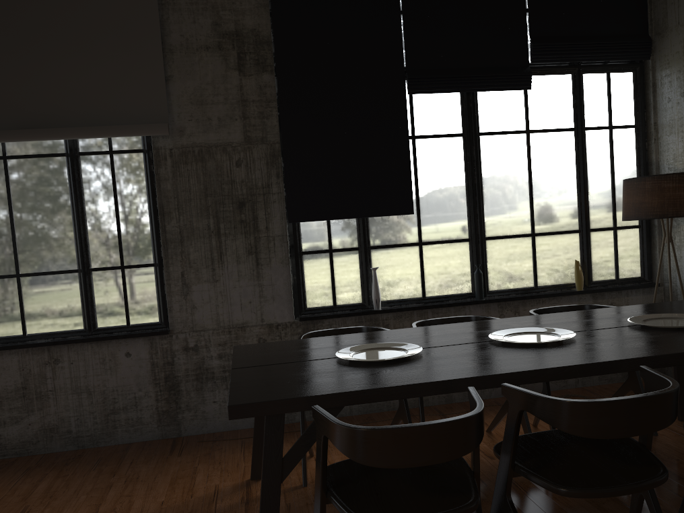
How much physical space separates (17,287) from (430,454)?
4.41 meters

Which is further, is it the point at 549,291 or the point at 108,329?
the point at 549,291

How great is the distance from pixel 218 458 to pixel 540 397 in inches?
123

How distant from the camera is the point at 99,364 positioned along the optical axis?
209 inches

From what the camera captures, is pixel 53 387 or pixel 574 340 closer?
pixel 574 340

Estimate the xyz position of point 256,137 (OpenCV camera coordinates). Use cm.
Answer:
(-78, -109, 550)

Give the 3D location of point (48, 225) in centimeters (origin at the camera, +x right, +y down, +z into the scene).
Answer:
(-261, -27, 532)

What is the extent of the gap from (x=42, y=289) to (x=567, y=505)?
4577 mm

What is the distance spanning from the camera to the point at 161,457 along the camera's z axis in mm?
4948

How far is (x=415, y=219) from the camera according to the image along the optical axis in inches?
231

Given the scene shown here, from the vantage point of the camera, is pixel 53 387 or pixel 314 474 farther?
pixel 53 387

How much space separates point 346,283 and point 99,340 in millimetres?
2294

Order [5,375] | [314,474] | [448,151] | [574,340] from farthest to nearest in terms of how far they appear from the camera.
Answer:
[448,151] → [5,375] → [314,474] → [574,340]

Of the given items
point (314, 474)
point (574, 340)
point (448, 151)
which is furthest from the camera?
point (448, 151)

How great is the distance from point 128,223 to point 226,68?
5.46ft

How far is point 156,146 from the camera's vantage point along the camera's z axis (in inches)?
211

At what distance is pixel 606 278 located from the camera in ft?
20.4

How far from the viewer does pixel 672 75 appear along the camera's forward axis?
19.3 ft

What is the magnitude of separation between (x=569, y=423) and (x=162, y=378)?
3.94 m

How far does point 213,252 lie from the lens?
5.46m

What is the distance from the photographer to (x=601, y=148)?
20.2ft

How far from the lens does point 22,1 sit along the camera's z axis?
5.11 metres

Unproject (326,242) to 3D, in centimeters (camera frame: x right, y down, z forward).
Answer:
(-15, -13, 573)
